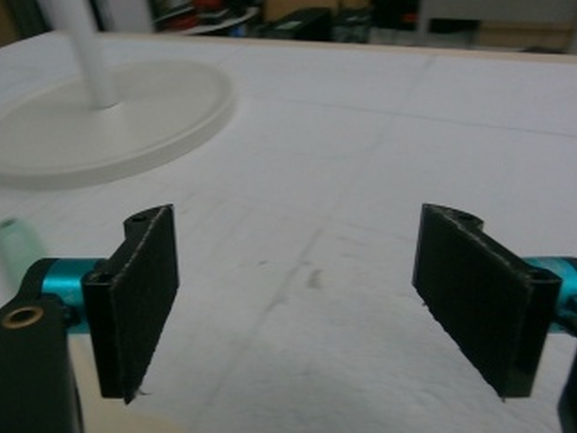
Give the depth of pixel x=567, y=186 relative to the camera.
Answer:
21.0 centimetres
What's the camera's distance to pixel x=395, y=138?
Answer:
26.0 centimetres
Depth of pixel x=372, y=230 from the viewer?
Answer:
19.2 centimetres
Give me the range from the camera to pixel x=399, y=188.
Answer:
21.8 centimetres
Do you think pixel x=291, y=316 or pixel x=572, y=69 is closer to the camera?
Answer:
Pixel x=291, y=316
From the camera, how far is pixel x=502, y=114?
Answer:
27.7 centimetres
